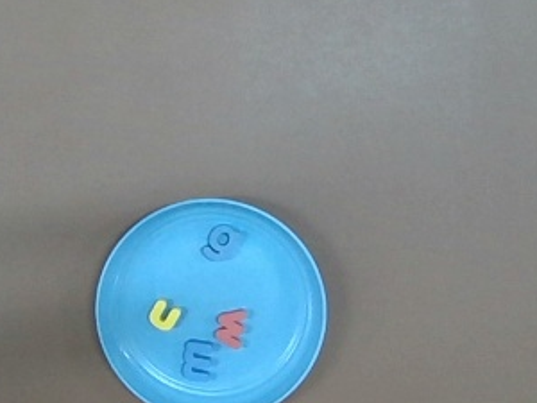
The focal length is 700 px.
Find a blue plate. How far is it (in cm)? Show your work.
Pixel: (210, 292)
Edges: (95, 310), (326, 310)
Span in pixels = 326 − 95 = 231 px
Actual span ≈ 19.8 cm
Depth = focal length × actual span ÷ span in pixels = 700 × 19.8 ÷ 231 = 60.0 cm
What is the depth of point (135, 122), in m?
0.601
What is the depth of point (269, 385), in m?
0.609
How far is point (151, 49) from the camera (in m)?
0.593
